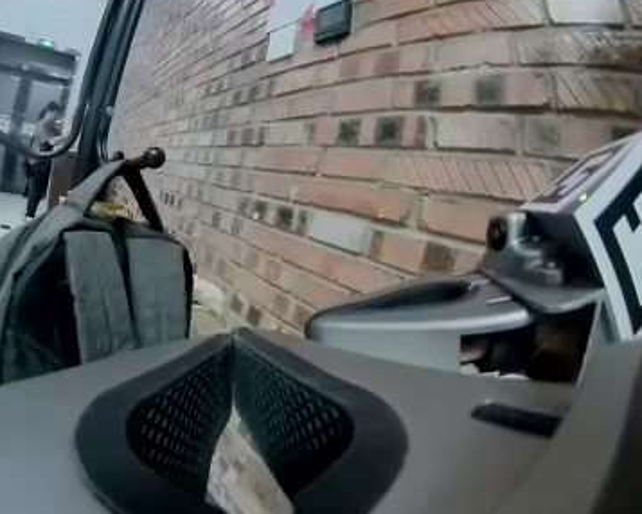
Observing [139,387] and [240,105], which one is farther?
[240,105]

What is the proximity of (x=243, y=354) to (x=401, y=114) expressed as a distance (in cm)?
43.2

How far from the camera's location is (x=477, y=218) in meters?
0.363

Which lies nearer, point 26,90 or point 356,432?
point 356,432

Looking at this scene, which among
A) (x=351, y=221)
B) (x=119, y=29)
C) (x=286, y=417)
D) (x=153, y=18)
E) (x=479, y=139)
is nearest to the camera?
(x=286, y=417)

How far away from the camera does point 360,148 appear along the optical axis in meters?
0.454

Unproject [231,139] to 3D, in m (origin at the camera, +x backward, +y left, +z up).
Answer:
(-0.669, 0.236, 0.324)

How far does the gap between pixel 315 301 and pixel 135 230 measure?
0.342 metres

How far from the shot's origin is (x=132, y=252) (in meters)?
0.254

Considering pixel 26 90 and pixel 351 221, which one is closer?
pixel 351 221

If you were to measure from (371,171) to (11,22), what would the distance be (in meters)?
5.774

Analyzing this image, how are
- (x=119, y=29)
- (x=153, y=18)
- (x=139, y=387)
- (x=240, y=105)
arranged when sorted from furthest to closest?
(x=153, y=18) > (x=240, y=105) > (x=119, y=29) > (x=139, y=387)

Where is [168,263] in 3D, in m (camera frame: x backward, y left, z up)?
(-0.279, 0.172, -0.013)

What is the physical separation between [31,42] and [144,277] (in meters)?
5.507

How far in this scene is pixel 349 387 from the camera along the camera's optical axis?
8.0 centimetres

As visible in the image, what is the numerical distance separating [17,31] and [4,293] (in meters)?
5.627

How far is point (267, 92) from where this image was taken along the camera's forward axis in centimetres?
57.8

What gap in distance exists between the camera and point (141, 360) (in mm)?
75

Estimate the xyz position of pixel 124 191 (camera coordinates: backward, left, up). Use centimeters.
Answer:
(-132.3, 117.8, 37.5)

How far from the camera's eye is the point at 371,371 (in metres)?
0.088

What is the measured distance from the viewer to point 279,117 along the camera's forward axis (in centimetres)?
55.7

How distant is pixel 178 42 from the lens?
91.6cm

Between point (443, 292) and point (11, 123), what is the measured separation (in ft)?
17.912
